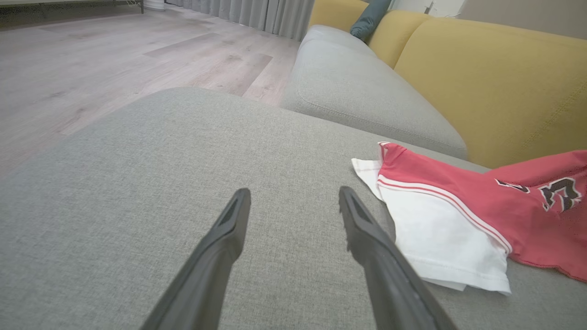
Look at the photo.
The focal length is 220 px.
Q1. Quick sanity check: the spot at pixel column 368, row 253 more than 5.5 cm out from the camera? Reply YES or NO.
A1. YES

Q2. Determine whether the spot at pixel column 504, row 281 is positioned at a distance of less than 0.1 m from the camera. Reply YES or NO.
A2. NO

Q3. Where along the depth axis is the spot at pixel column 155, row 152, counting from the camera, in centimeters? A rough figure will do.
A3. Its depth is about 24 cm.

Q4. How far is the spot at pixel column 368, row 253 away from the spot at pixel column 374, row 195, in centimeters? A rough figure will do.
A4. Around 20 cm.

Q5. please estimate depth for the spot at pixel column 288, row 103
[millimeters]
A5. Roughly 634 mm from the viewpoint.

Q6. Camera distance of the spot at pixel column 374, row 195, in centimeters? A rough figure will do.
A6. The spot at pixel column 374, row 195 sits about 26 cm away.

